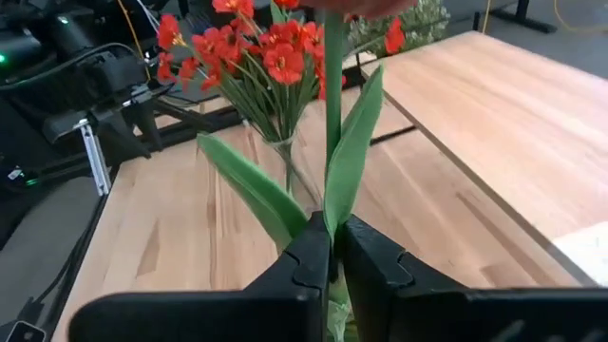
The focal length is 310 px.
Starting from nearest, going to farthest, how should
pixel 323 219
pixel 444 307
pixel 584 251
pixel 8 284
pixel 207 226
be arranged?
pixel 444 307 < pixel 323 219 < pixel 584 251 < pixel 207 226 < pixel 8 284

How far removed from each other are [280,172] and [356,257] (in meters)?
0.491

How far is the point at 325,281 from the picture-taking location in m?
0.064

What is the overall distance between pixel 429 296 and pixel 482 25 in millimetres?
3660

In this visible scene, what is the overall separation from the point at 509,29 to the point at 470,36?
303.6 cm

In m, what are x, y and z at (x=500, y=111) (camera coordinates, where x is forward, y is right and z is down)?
(0.323, 0.200, -0.064)

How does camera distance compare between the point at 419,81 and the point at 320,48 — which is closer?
the point at 320,48

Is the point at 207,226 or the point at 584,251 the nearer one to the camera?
the point at 584,251

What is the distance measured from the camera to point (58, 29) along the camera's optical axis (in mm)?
376

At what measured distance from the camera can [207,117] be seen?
740mm

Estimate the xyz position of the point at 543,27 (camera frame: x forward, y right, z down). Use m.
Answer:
(2.686, 2.054, -1.280)

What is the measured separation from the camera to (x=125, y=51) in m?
0.393

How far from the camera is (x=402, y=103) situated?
377 millimetres

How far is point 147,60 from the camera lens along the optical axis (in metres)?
0.415

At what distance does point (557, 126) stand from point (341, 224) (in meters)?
0.298

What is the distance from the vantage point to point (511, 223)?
1.278 ft

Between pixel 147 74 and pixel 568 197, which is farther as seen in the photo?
pixel 147 74

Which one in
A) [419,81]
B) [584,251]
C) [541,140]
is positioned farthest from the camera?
[419,81]

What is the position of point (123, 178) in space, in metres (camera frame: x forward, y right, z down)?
(0.668, -0.411, 0.013)

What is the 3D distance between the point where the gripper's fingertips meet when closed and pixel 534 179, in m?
0.224

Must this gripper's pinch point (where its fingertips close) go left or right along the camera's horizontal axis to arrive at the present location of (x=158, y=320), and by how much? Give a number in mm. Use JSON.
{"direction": "left", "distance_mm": 28}

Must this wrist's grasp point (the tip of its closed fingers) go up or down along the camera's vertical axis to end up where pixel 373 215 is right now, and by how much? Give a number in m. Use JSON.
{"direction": "down", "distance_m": 0.044}

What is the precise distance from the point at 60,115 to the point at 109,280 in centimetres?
24.7

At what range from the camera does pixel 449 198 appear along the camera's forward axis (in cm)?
44.2

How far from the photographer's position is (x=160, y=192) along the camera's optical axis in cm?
60.1

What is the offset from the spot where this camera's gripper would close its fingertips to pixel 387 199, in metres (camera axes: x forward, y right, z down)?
(0.355, 0.104, 0.023)

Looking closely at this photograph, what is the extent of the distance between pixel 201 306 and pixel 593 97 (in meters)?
0.412
